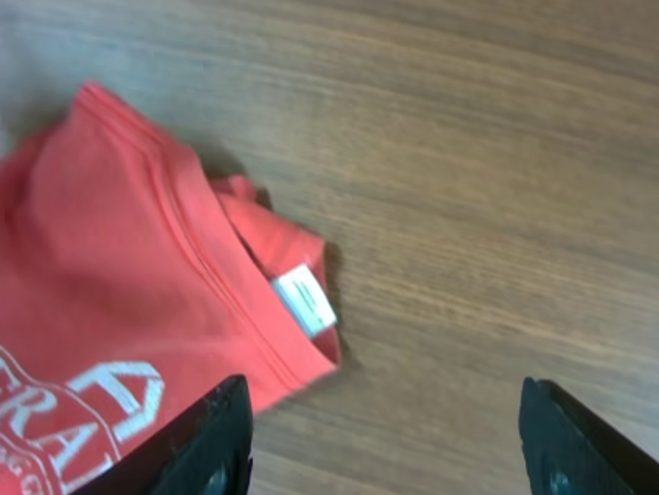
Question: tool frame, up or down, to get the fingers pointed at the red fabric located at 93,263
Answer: down

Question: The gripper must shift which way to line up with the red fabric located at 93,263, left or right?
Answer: left

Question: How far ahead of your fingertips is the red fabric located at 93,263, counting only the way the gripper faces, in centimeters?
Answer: 12.7

